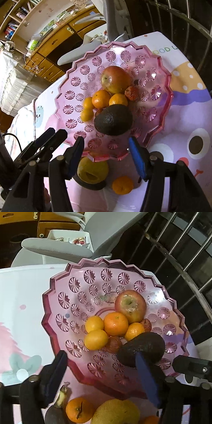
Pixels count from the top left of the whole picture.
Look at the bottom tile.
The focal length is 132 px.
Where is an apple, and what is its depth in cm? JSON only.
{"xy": [130, 305], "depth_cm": 23.6}
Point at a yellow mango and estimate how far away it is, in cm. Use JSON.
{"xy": [114, 420], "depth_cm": 12.3}
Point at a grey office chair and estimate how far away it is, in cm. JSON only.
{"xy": [92, 239], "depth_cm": 58.0}
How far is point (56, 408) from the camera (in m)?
0.144
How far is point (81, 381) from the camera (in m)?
0.128
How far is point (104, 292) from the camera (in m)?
0.282
